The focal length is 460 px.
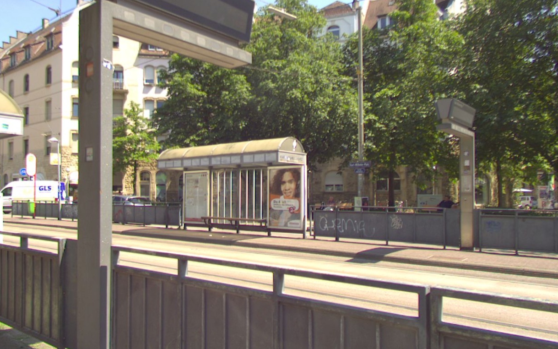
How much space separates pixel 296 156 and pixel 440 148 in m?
15.6

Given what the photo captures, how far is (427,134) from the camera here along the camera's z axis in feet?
88.7

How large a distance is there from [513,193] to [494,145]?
87.6ft

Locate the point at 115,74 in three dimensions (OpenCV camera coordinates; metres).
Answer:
(-1.18, -0.70, 3.20)

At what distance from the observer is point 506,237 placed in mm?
10599

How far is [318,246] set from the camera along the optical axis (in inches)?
451

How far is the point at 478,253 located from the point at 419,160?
50.8 ft

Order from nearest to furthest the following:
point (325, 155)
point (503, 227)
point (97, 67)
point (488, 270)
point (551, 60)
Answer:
point (97, 67) → point (488, 270) → point (503, 227) → point (551, 60) → point (325, 155)

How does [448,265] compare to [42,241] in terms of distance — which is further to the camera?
[42,241]

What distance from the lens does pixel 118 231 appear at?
15.9 metres

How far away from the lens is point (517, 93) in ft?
57.1

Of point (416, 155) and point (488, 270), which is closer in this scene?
point (488, 270)

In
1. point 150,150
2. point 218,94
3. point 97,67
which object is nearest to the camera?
point 97,67

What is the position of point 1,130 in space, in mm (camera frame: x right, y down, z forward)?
(-4245, -663, 6561)

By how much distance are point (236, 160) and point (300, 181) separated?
6.51ft

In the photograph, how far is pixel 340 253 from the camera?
10709 millimetres

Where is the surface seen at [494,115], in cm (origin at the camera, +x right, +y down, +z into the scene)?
(766, -206, 1751)

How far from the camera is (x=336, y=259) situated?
410 inches

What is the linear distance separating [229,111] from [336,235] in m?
20.1

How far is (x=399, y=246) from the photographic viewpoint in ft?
38.6

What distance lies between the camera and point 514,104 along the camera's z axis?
17475 millimetres

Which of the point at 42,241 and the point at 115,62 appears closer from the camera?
the point at 115,62

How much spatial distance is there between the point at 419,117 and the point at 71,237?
603 inches
